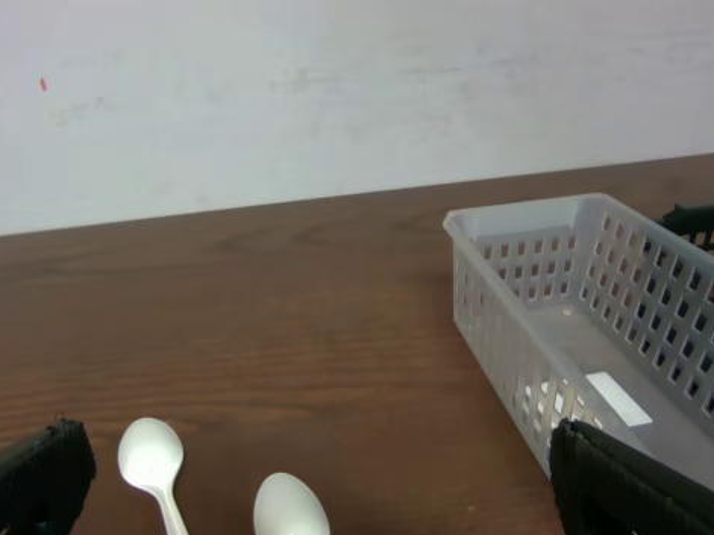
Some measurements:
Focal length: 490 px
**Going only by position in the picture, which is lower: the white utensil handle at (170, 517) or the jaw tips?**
The white utensil handle at (170, 517)

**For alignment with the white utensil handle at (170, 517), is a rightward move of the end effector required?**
No

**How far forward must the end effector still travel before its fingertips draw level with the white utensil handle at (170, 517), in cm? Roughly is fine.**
11 centimetres

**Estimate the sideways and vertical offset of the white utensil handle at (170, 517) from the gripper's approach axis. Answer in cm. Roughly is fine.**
8 centimetres to the left, 16 centimetres down

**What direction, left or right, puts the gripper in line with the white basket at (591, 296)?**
Right

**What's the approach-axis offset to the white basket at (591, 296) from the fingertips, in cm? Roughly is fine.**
26 centimetres

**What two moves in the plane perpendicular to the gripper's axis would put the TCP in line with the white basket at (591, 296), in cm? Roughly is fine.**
21 centimetres to the right, 11 centimetres down

